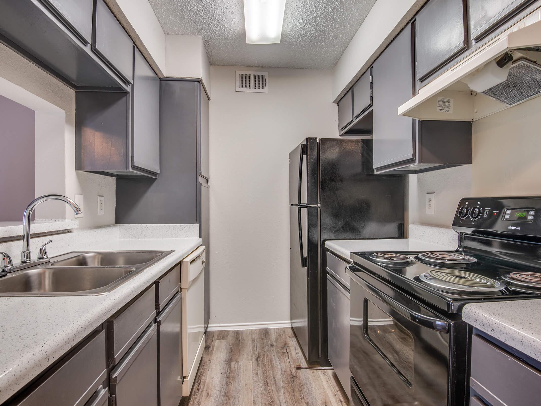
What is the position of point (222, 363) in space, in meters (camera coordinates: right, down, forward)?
(-0.35, 1.20, 2.11)

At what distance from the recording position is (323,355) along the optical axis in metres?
2.00

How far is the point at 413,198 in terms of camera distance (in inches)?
79.3

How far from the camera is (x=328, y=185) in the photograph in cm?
197

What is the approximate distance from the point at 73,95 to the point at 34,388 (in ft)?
5.46

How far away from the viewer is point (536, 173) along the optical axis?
112 centimetres

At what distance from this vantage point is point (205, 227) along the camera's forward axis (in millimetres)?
2417

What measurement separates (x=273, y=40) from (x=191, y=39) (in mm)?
653

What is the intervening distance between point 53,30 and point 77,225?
1031mm

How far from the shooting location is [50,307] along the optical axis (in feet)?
2.44

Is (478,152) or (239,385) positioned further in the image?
(239,385)

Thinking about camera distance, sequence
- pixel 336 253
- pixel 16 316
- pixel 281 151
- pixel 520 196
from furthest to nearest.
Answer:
pixel 281 151, pixel 336 253, pixel 520 196, pixel 16 316

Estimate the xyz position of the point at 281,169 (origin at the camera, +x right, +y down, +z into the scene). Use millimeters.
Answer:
(112, -323, 2742)

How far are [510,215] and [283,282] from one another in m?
1.97

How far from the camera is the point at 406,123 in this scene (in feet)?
4.88

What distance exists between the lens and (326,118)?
2795mm

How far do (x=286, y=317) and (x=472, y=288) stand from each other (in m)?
2.19

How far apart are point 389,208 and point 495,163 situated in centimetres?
79

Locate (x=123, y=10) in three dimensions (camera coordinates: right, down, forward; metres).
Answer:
(-0.76, -1.00, 1.48)

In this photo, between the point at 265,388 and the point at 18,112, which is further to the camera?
the point at 265,388

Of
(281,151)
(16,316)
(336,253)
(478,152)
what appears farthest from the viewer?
(281,151)

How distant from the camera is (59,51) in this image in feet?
4.16

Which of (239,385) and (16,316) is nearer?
(16,316)
